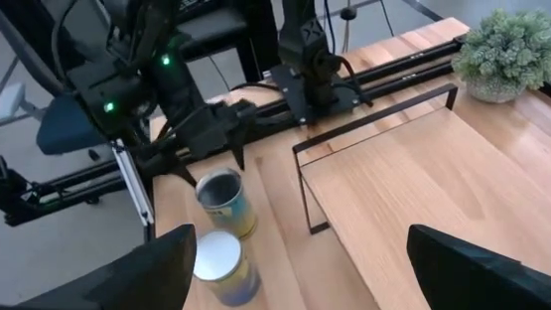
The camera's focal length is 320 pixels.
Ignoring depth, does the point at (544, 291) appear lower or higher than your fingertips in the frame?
lower

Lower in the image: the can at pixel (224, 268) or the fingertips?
the can at pixel (224, 268)

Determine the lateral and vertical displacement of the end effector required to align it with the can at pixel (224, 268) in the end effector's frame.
69 millimeters left / 167 millimeters down

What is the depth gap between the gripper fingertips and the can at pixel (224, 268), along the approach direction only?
about 213 millimeters

